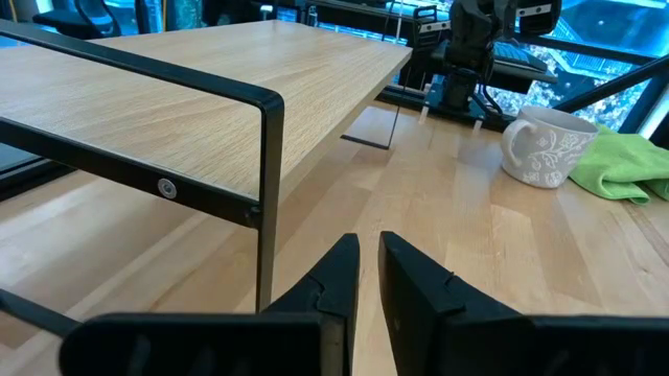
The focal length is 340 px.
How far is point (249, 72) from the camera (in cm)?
24.7
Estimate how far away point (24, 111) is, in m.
0.139
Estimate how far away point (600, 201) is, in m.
0.505
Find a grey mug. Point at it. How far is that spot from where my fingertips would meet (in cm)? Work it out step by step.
Where the fingertips would meet: at (369, 250), depth ≈ 11.0 cm
Grey mug: at (544, 147), depth ≈ 46.9 cm
Forward = object depth − fingertip depth = 46.9 − 11.0 = 35.9 cm
Right of the fingertips ≈ 27.9 cm
Down from the fingertips ≈ -8.1 cm
Distance = √(forward² + right² + down²) = √(35.9² + 27.9² + (-8.1)²) = 46.2 cm
